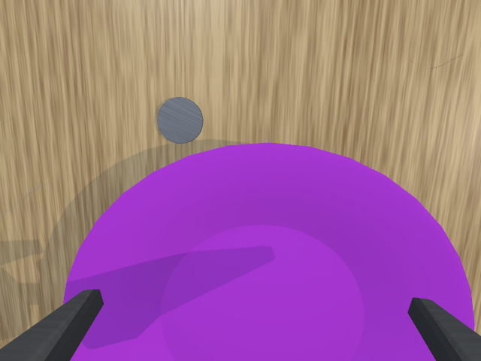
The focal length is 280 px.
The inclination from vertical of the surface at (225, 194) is 63 degrees.
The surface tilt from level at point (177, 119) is 0 degrees.
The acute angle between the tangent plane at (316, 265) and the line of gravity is 90 degrees.
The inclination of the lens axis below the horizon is 79 degrees.
